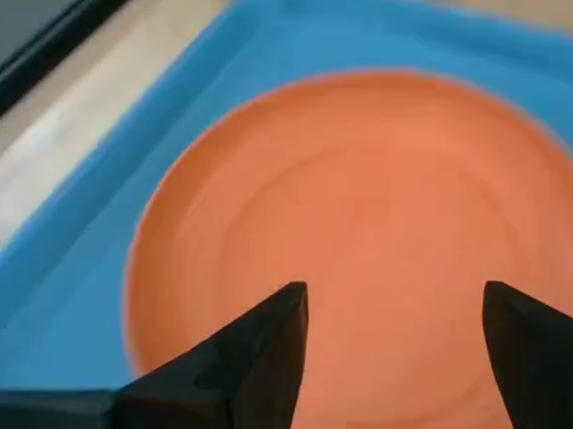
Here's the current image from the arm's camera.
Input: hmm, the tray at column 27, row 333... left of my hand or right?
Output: Left, I think.
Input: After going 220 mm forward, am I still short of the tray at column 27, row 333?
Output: No.
